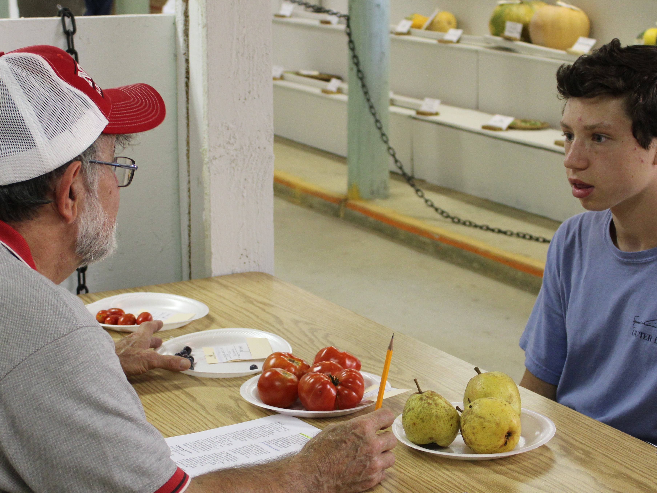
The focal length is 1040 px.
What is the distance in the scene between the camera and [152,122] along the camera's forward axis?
6.16 ft

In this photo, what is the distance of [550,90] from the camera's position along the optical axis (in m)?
7.09

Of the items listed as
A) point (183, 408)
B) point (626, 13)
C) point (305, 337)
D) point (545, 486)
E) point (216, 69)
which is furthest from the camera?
point (626, 13)

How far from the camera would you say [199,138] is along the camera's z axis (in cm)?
313

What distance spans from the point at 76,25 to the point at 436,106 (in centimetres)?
482

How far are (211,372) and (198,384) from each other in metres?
0.05

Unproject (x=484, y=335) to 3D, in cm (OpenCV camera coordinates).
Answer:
(78, 45, 518)

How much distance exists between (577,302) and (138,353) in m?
1.01

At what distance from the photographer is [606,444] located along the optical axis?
1.95 meters

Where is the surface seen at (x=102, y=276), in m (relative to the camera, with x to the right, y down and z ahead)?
(-0.74, 0.10, 3.38)

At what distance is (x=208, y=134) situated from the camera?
10.0ft

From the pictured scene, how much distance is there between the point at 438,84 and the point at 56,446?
7119 mm

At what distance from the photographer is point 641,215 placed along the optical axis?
224 centimetres

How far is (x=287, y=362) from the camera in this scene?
7.15ft

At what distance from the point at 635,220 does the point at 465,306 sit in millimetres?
3410

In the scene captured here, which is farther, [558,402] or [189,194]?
[189,194]

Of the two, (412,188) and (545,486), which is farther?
(412,188)

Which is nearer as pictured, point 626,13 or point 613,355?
point 613,355

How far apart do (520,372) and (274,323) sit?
2.28m

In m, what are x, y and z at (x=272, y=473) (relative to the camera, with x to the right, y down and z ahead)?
(-0.09, 0.37, 1.67)

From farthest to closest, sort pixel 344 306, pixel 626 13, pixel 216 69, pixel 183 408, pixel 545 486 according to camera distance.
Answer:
pixel 626 13 → pixel 344 306 → pixel 216 69 → pixel 183 408 → pixel 545 486

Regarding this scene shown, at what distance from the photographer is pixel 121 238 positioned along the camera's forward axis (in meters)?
3.36

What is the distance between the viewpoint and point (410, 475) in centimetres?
183
